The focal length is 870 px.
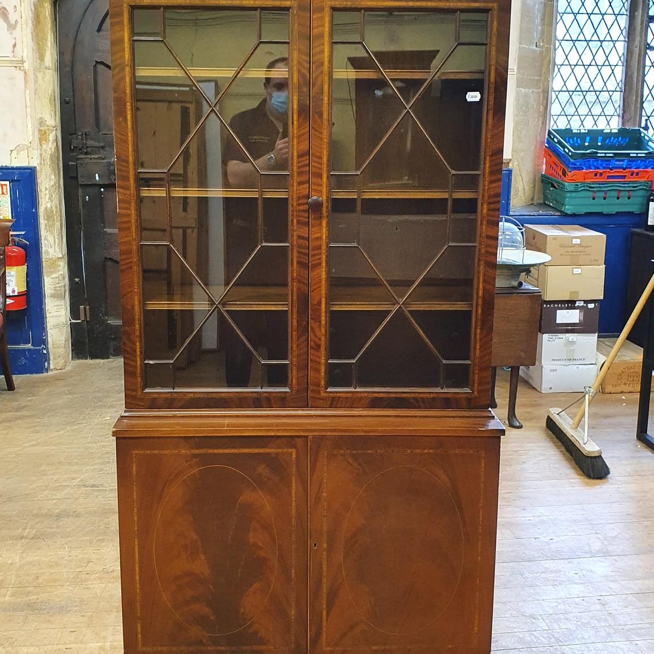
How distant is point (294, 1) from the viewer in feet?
6.88

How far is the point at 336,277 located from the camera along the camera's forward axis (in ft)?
7.43

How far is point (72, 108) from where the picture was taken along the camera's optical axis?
532 centimetres

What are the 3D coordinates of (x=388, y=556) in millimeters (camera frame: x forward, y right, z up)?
(2375, 167, -624)

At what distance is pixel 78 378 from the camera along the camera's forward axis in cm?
534

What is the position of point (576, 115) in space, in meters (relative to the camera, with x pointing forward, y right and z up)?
(6.17, 1.77, 1.50)

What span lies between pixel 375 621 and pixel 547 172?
4329 mm

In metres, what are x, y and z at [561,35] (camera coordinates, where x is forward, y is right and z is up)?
(6.07, 1.64, 2.03)

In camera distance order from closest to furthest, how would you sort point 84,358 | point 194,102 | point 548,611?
point 194,102
point 548,611
point 84,358

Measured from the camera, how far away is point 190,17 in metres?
2.12

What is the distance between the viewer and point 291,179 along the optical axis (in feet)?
7.19

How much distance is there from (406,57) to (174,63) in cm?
57

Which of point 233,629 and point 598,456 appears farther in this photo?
point 598,456

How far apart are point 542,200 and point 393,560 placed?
431 cm

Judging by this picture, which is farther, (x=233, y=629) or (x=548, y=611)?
(x=548, y=611)

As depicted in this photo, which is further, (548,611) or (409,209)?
(548,611)

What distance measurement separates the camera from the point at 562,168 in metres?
5.76

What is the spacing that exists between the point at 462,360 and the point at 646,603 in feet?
4.34

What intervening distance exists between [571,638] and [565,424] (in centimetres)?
172

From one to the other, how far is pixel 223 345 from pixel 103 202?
3509 mm

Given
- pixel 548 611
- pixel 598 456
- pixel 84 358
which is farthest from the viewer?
pixel 84 358

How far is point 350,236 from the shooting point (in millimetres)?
2245

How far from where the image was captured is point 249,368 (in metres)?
2.30
